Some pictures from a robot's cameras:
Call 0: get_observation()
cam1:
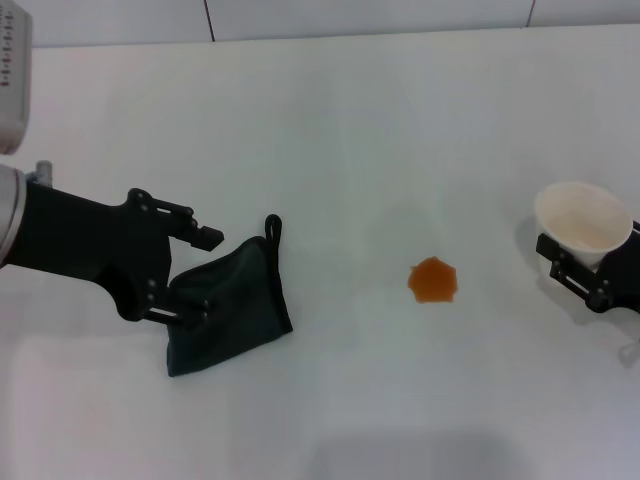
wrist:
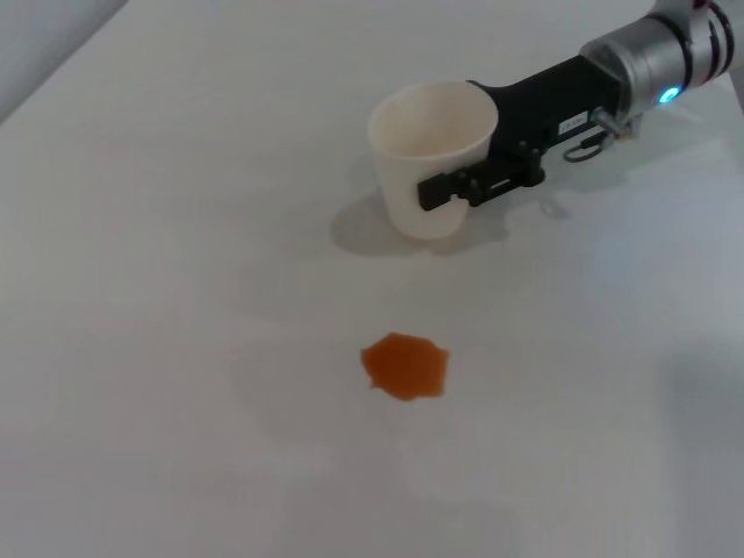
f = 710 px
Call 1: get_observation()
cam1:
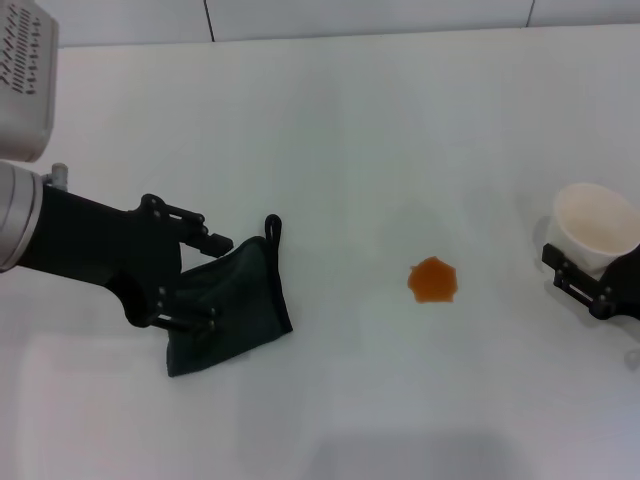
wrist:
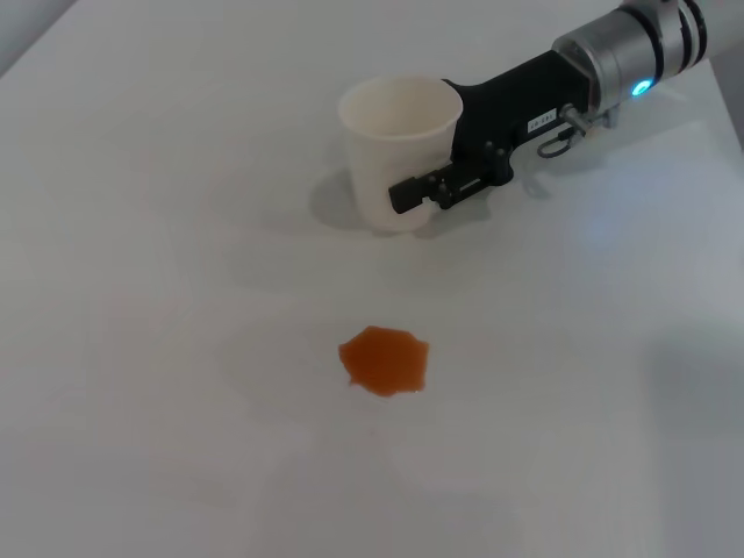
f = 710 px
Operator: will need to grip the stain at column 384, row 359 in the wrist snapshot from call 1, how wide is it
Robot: about 4.8 cm
